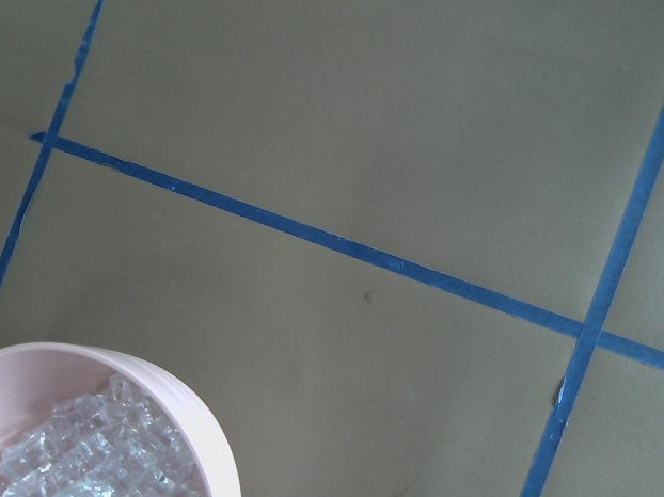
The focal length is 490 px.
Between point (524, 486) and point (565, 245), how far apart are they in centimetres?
14.6

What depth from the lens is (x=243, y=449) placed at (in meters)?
0.329

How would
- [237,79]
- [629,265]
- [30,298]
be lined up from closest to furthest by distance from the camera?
[629,265] < [237,79] < [30,298]

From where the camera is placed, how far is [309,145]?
0.335 metres

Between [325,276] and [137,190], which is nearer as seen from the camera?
[325,276]

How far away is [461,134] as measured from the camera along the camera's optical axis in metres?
0.315

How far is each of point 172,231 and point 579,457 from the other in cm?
29.7

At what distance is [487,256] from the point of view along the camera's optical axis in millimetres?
306

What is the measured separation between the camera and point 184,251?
34.9cm

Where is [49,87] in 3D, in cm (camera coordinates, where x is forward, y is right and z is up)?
(38.2, -21.9, 12.5)

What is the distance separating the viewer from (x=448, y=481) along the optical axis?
0.301m

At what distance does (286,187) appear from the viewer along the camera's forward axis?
13.24 inches

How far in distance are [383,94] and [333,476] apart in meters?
0.250

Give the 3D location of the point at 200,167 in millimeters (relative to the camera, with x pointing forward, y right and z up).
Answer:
(350, -94, 57)

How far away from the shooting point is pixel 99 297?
0.360m

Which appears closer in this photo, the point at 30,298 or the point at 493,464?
the point at 493,464

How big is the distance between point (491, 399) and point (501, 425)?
16 mm

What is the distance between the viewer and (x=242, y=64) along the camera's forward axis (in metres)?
0.349

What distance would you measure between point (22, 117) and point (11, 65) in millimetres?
46

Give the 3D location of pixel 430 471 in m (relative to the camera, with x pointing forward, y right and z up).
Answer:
(0.304, 0.061, -0.137)

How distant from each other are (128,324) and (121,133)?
140 millimetres

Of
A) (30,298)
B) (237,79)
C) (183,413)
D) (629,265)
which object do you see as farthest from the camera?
(30,298)
